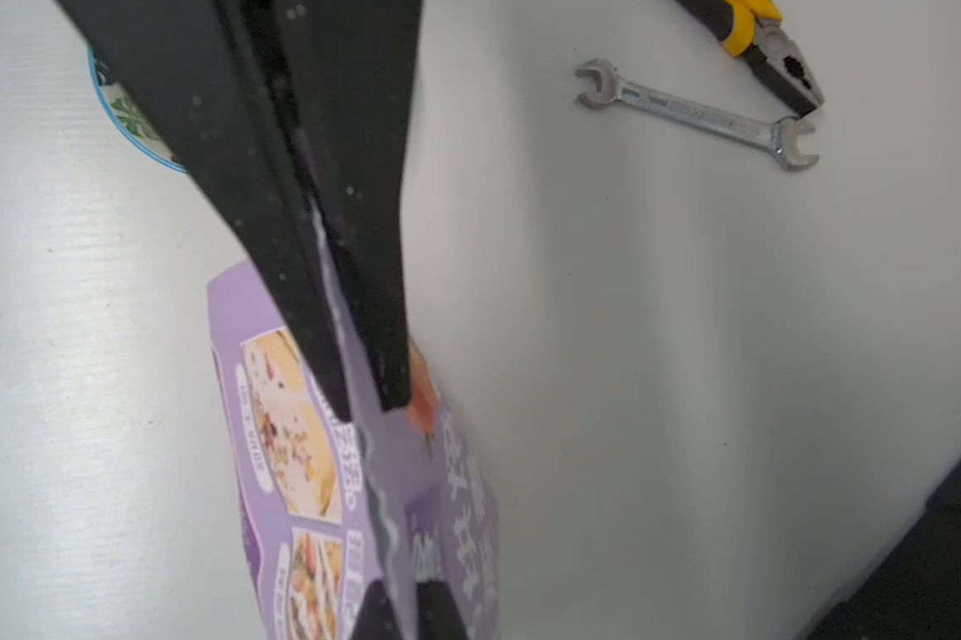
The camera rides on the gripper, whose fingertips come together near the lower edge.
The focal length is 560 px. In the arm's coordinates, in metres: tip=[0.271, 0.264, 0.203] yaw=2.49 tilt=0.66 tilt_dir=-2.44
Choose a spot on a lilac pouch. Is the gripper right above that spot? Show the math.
Lilac pouch: pixel (332, 485)
Spot straight below the gripper: (345, 467)
Offset right in the picture ~ -0.013 m
Offset up in the picture ~ 0.015 m, ignoring height (the point only appears below the landing spot because of the viewpoint)
Picture right, in the arm's axes = (cos(yaw), sin(yaw)) = (cos(2.49), sin(2.49)) = (-0.795, 0.606)
Picture up, in the arm's axes = (-sin(yaw), cos(yaw)) = (-0.606, -0.795)
Move = offset right * picture right + offset up * picture up = -0.013 * (-0.795, 0.606) + 0.015 * (-0.606, -0.795) = (0.001, -0.020) m
Goal = tip + move = (0.271, 0.264) + (0.001, -0.020) = (0.272, 0.244) m
Distance to move = sqrt(0.001**2 + (-0.020)**2) = 0.02002 m
Lined up (within 0.02 m)? 0.02002 >= 0.02, so no
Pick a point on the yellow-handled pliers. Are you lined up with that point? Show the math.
Yellow-handled pliers: pixel (733, 8)
Spot straight below the gripper: (345, 467)
Offset right in the picture ~ 0.218 m
Offset up in the picture ~ 0.242 m
Picture right, in the arm's axes = (cos(yaw), sin(yaw)) = (cos(2.49), sin(2.49)) = (-0.795, 0.606)
Picture up, in the arm's axes = (-sin(yaw), cos(yaw)) = (-0.606, -0.795)
Move = offset right * picture right + offset up * picture up = 0.218 * (-0.795, 0.606) + 0.242 * (-0.606, -0.795) = (-0.320, -0.060) m
Goal = tip + move = (0.271, 0.264) + (-0.320, -0.060) = (-0.049, 0.204) m
Distance to move = sqrt((-0.320)**2 + (-0.060)**2) = 0.326 m
Lined up (within 0.02 m)? 0.326 >= 0.02, so no
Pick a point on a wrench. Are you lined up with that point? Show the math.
Wrench: pixel (772, 137)
Spot straight below the gripper: (345, 467)
Offset right in the picture ~ 0.246 m
Offset up in the picture ~ 0.175 m
Picture right, in the arm's axes = (cos(yaw), sin(yaw)) = (cos(2.49), sin(2.49)) = (-0.795, 0.606)
Picture up, in the arm's axes = (-sin(yaw), cos(yaw)) = (-0.606, -0.795)
Move = offset right * picture right + offset up * picture up = 0.246 * (-0.795, 0.606) + 0.175 * (-0.606, -0.795) = (-0.302, 0.010) m
Goal = tip + move = (0.271, 0.264) + (-0.302, 0.010) = (-0.031, 0.274) m
Distance to move = sqrt((-0.302)**2 + 0.010**2) = 0.302 m
Lined up (within 0.02 m)? 0.302 >= 0.02, so no
